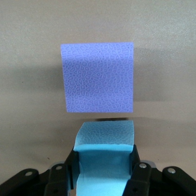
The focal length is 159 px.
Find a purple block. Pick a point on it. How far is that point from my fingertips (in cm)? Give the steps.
Where the fingertips would meet: pixel (105, 156), depth ≈ 16.4 cm
Purple block: pixel (99, 77), depth ≈ 13.1 cm
Ahead = object depth - fingertip depth = 13.1 - 16.4 = -3.3 cm
Right of the fingertips ≈ -0.3 cm
Down from the fingertips ≈ -7.7 cm
Total distance = √(ahead² + right² + down²) = √((-3.3)² + (-0.3)² + (-7.7)²) = 8.4 cm
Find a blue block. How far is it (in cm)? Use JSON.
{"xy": [103, 140], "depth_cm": 14.1}
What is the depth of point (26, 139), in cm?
22.0
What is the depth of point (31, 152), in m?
0.225
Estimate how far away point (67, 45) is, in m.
0.127
